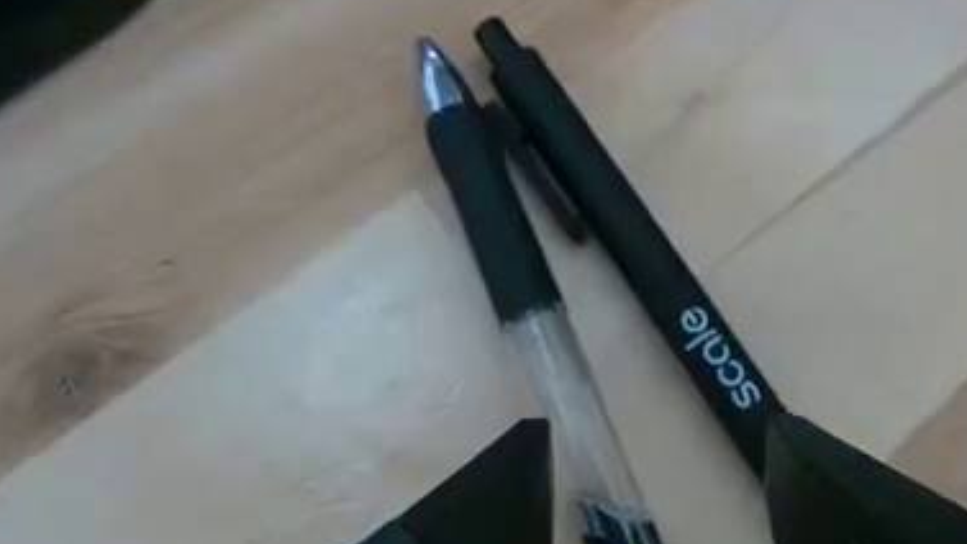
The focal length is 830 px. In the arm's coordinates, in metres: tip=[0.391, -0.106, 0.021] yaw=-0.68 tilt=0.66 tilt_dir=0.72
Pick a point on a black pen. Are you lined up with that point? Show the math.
Black pen: at (619, 524)
Spot straight below the gripper: (635, 477)
Gap right in the image ≈ -0.003 m
Gap up in the image ≈ -0.008 m
Image right, in the arm's axes = (cos(yaw), sin(yaw)) = (cos(-0.68), sin(-0.68)) = (0.778, -0.629)
Image up, in the arm's axes = (-sin(yaw), cos(yaw)) = (0.629, 0.778)
Move = gap right · image right + gap up · image up = -0.003 · (0.778, -0.629) + (-0.008) · (0.629, 0.778) = (-0.007, -0.004) m
Goal = tip + move = (0.391, -0.106) + (-0.007, -0.004) = (0.384, -0.110) m
Distance to move = √((-0.007)² + (-0.004)²) = 0.008 m
Lined up (within 0.02 m)? 0.008 < 0.02, so yes
